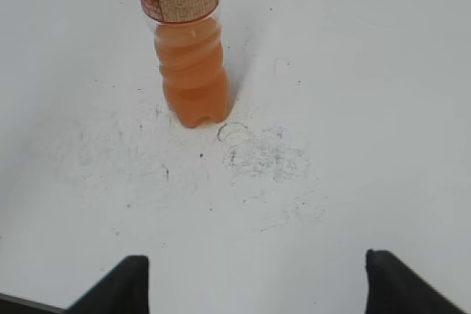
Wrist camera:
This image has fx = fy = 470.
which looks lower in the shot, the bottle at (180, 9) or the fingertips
the fingertips
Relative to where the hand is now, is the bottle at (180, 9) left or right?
left
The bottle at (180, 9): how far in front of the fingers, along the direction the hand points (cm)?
24.7
